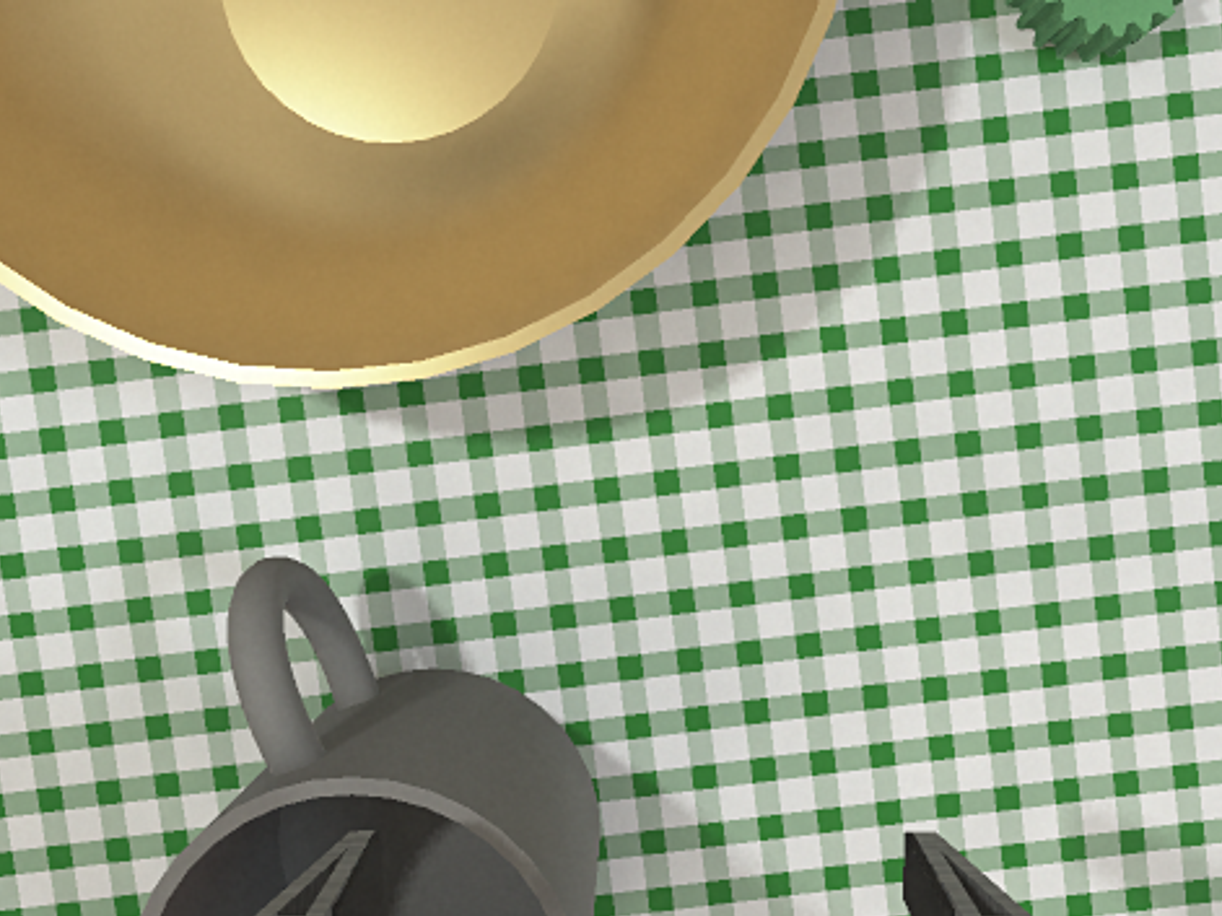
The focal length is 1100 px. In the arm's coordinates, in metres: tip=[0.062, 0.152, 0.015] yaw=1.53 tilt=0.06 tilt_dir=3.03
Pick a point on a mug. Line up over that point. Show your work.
Mug: at (393, 751)
Spot straight below the gripper: (640, 688)
Error right in the image ≈ -0.045 m
Error up in the image ≈ 0.004 m
Image right, in the arm's axes = (cos(yaw), sin(yaw)) = (cos(1.53), sin(1.53)) = (0.041, 0.999)
Image up, in the arm's axes = (-sin(yaw), cos(yaw)) = (-0.999, 0.041)
Move = error right * image right + error up * image up = -0.045 * (0.041, 0.999) + 0.004 * (-0.999, 0.041) = (-0.006, -0.045) m
New position = tip + move = (0.062, 0.152) + (-0.006, -0.045) = (0.056, 0.107) m
Distance to move = sqrt((-0.006)^2 + (-0.045)^2) = 0.045 m
Lined up before the move (within 0.02 m)? 0.045 >= 0.02, so no
